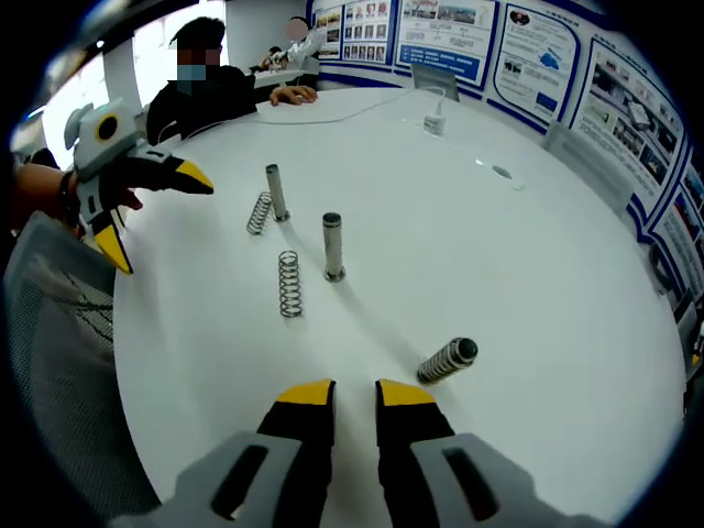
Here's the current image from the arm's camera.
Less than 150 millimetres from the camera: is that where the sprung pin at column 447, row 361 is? Yes.
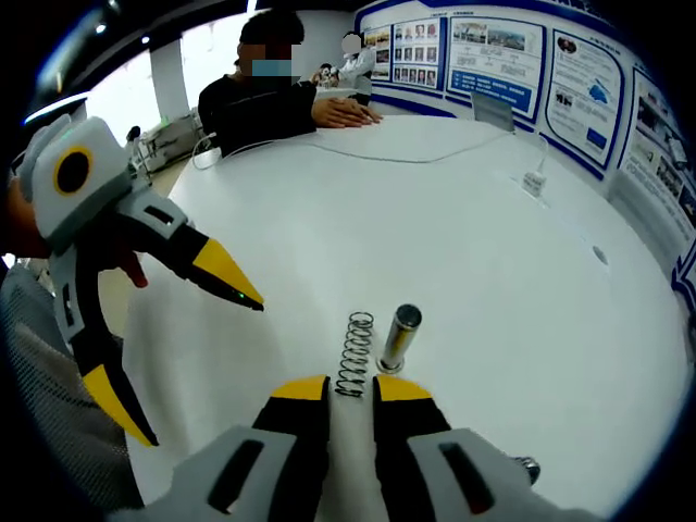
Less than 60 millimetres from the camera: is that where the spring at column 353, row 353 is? No.
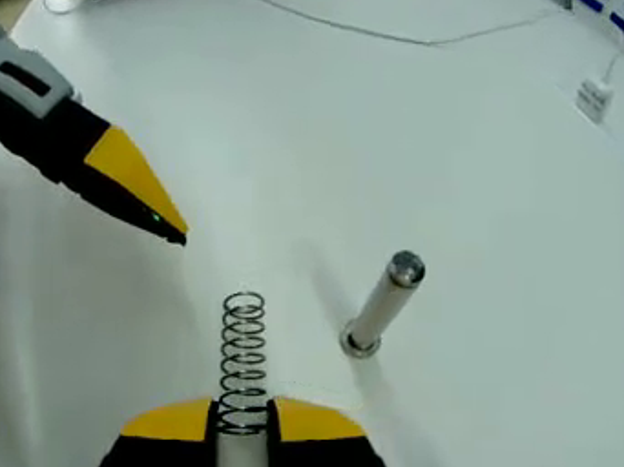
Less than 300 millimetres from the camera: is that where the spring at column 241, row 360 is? Yes.
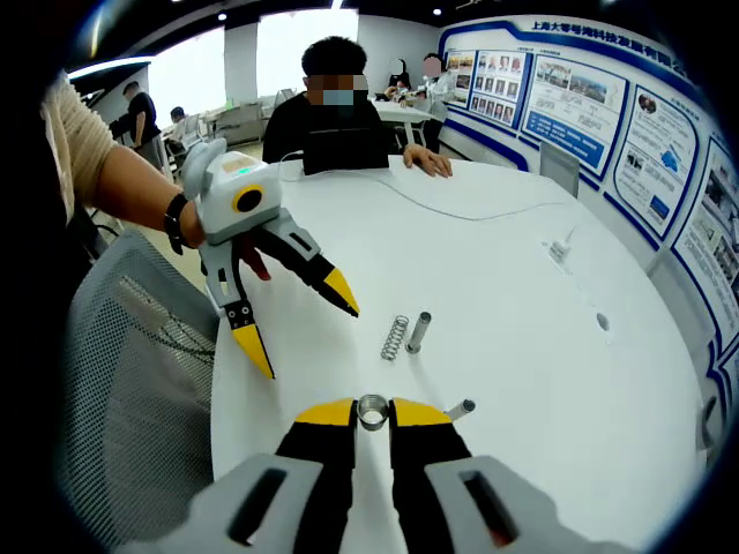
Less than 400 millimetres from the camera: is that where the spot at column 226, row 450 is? Yes.
